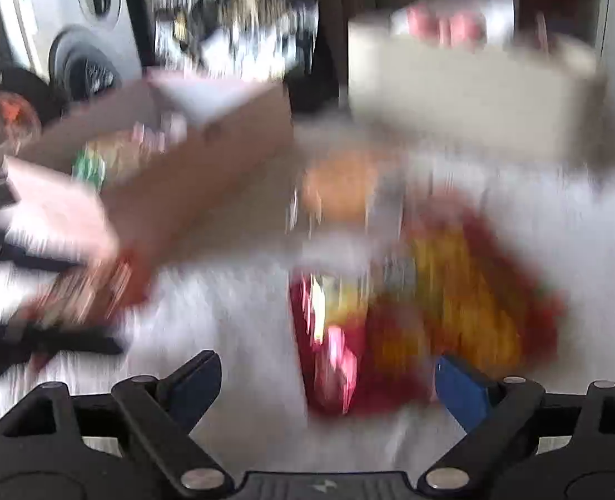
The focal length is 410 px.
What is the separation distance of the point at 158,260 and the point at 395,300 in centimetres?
16.3

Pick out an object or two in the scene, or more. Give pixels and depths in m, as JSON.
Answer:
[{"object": "speaker", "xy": [93, 28], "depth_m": 0.848}, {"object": "red bag", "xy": [432, 317], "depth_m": 0.194}]

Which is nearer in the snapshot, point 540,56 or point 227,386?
point 227,386

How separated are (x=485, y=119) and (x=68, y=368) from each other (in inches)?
13.60

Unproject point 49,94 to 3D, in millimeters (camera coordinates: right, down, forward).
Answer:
(-847, -507, 1096)

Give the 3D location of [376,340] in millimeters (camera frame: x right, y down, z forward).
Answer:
(33, 42, 191)

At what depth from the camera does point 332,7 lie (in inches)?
25.19

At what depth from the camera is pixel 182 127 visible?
1.238 ft

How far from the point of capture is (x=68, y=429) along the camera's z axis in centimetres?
6.2

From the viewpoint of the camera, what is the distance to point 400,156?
13.66 inches

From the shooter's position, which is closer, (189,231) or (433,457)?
(433,457)

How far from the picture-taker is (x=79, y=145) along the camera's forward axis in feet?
1.235

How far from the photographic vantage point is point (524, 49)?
0.937 ft

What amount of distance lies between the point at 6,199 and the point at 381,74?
4.492 feet

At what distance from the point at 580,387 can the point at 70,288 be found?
0.257 metres

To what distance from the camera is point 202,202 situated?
29.7 cm

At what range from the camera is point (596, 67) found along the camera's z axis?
26.1cm
